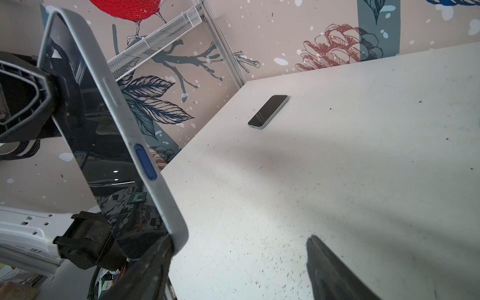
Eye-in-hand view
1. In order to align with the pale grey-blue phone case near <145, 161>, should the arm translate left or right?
Left
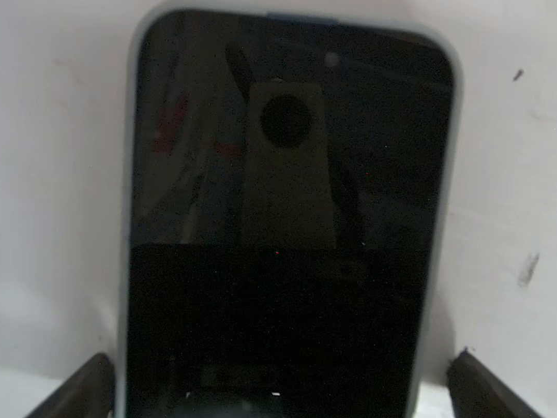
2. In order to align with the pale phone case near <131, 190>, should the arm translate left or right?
Left
